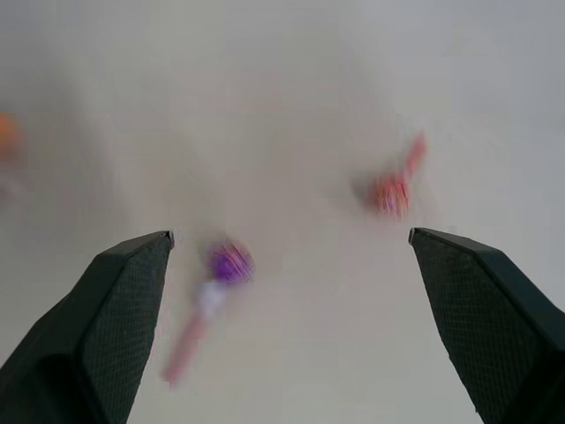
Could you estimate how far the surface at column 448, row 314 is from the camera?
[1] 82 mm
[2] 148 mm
[1]

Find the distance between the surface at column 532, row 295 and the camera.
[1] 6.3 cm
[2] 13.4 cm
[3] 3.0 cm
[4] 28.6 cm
[1]

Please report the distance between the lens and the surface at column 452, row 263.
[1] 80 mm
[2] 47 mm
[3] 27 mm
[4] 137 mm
[1]

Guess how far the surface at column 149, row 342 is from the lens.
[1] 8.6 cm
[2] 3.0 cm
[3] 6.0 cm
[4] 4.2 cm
[1]

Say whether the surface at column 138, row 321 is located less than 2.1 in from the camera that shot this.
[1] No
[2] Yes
[1]

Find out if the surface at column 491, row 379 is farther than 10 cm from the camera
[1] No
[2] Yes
[1]

